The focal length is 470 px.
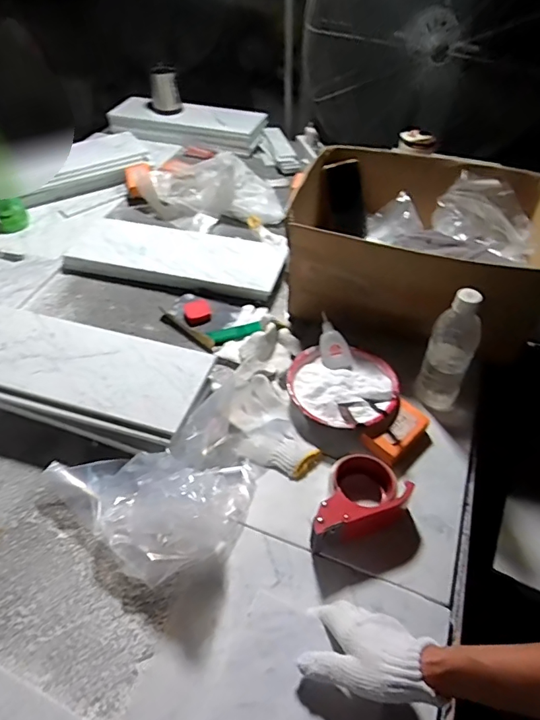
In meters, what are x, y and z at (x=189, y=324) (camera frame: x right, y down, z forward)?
(-0.156, -0.069, 0.920)

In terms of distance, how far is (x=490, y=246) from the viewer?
35.42 inches

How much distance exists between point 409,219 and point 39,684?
890 mm

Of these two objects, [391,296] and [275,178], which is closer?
[391,296]

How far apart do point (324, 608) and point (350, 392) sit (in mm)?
318

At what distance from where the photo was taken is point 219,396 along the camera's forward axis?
74.4 centimetres

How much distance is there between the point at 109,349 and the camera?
773 millimetres

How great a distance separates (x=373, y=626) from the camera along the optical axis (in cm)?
46.5

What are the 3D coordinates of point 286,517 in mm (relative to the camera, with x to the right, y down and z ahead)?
(23, 217, 649)

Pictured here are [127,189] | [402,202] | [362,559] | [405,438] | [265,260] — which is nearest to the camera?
[362,559]

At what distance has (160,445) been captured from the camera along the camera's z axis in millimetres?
659

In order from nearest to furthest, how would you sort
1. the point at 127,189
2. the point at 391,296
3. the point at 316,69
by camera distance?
1. the point at 391,296
2. the point at 127,189
3. the point at 316,69

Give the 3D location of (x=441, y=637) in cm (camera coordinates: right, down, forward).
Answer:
(19.9, 32.3, 54.8)

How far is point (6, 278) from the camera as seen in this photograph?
1012 mm

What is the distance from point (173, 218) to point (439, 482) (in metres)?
0.874

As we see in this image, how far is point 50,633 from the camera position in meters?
0.562

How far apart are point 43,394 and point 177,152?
1.025 m

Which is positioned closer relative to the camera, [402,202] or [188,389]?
[188,389]

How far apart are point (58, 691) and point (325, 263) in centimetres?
67.8

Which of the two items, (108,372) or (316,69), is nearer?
(108,372)

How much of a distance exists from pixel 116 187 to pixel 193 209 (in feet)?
0.816

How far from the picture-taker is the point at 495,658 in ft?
1.260

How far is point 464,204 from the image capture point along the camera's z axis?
91.7cm
